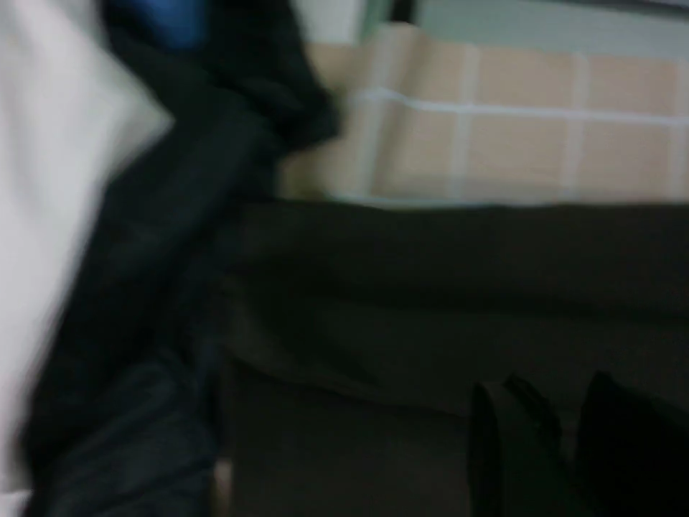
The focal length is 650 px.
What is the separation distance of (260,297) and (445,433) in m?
0.082

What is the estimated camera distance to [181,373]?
0.217 meters

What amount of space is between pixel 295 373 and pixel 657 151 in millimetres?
168

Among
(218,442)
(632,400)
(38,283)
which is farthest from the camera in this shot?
(218,442)

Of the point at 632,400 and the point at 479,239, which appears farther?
the point at 479,239

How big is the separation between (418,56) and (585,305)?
0.115m

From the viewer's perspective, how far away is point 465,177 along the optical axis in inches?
9.98

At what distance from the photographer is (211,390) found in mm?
224

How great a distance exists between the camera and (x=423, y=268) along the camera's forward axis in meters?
0.242

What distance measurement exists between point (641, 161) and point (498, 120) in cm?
5.9

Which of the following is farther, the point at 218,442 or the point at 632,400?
the point at 218,442

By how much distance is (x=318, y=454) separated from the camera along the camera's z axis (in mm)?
224

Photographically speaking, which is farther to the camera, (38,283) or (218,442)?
(218,442)

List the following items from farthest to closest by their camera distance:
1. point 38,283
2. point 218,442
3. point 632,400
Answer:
1. point 218,442
2. point 38,283
3. point 632,400

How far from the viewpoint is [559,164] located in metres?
0.263

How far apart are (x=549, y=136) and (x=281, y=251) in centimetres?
11.7

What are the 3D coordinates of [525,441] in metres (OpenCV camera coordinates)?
(0.026, 0.026, 0.095)

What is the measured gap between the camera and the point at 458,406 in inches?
9.34

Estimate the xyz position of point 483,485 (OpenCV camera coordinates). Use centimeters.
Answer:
(2.2, 3.6, 10.5)

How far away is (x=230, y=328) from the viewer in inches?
8.75

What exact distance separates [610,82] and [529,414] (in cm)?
20.6

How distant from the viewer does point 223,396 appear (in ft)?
0.736

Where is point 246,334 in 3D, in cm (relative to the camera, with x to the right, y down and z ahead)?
(-3.4, 2.7, 22.2)
